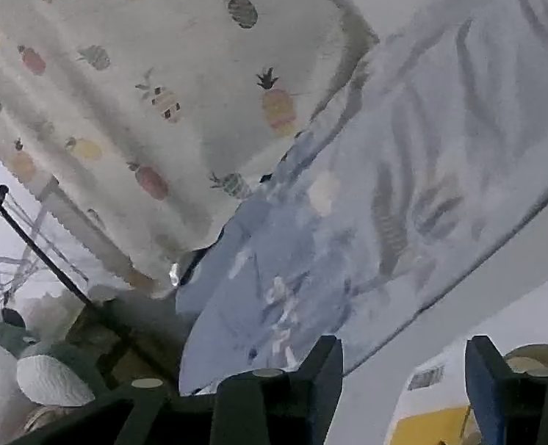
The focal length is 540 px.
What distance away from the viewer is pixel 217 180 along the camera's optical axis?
1542 millimetres

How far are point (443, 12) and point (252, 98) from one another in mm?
592

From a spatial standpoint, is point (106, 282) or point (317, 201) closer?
point (317, 201)

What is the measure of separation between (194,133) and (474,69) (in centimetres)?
91.9

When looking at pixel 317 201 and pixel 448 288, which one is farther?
pixel 317 201

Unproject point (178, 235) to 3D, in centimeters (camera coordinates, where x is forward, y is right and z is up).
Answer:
(164.0, -29.0, -3.8)

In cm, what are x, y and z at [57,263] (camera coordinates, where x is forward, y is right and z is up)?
(172.9, -72.7, -13.4)

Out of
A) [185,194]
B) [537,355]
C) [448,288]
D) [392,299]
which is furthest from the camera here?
[185,194]

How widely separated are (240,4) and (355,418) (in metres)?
1.113

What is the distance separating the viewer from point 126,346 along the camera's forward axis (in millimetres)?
1725

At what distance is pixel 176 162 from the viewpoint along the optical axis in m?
1.565

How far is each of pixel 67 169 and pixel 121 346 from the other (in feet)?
1.931

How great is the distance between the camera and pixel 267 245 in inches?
44.96

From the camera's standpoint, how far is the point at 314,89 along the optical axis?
4.414 ft

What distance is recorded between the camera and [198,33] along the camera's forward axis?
1.400m

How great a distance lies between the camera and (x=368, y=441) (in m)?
0.471

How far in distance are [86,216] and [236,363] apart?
880 millimetres

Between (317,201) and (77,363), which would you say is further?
(77,363)

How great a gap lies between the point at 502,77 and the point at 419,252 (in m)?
0.272

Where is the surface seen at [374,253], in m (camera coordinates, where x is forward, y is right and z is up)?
(0.787, 0.145, -0.045)

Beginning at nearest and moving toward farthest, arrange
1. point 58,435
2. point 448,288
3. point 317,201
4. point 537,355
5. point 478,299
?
point 58,435 < point 537,355 < point 478,299 < point 448,288 < point 317,201

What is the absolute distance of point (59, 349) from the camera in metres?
1.397

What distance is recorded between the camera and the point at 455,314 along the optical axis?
0.512m
